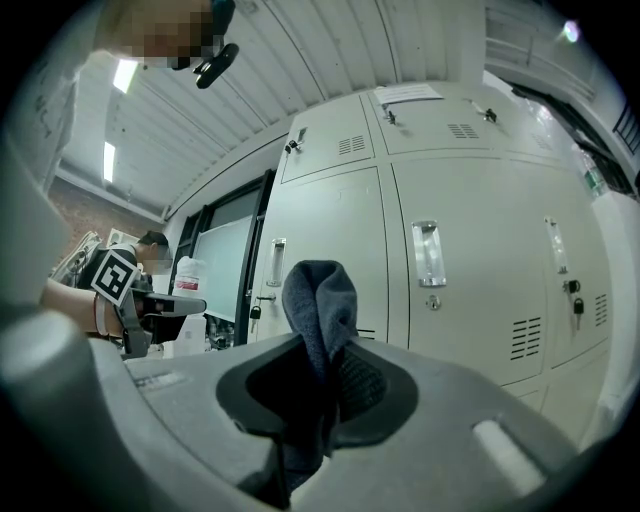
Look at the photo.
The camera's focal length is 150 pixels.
closest between the cloth seen at (321, 296) and the locker doors seen at (450, 180):
the cloth
the point at (192, 288) camera depth:
1.011m
the point at (210, 150)/the point at (301, 197) farther from lens:
the point at (210, 150)
